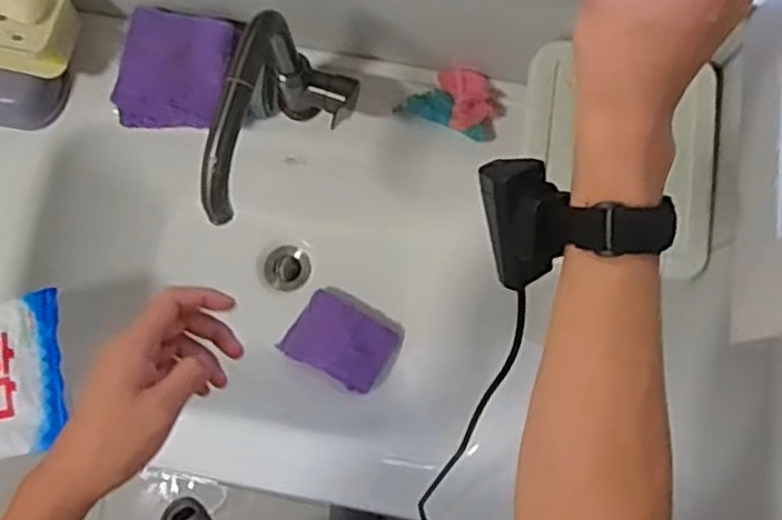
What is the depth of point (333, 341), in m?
0.894
